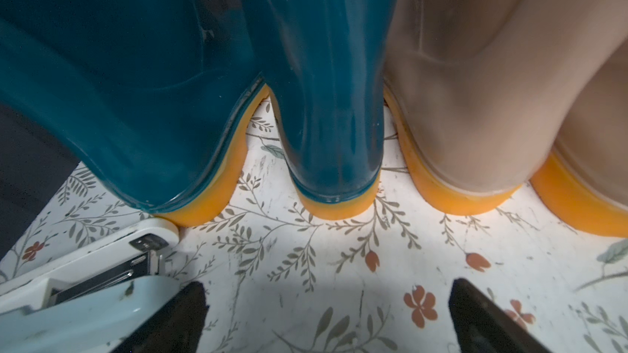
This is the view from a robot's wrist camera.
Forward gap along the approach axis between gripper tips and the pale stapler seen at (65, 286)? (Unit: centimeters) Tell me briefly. 2.7cm more.
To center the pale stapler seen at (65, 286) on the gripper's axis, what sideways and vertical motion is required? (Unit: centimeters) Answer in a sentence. It's 14.1cm to the left and 3.5cm down in the gripper's frame.
